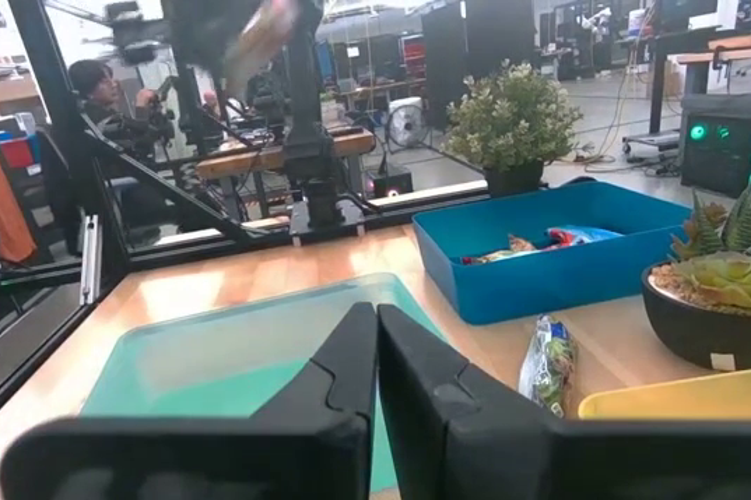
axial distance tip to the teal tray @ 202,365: 11.3 inches
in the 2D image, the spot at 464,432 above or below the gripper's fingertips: below
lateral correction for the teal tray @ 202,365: left
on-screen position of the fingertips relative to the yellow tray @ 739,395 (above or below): above
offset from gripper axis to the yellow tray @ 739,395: right by 7.9 inches; down by 3.9 inches
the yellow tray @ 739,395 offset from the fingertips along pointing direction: 4.0 inches
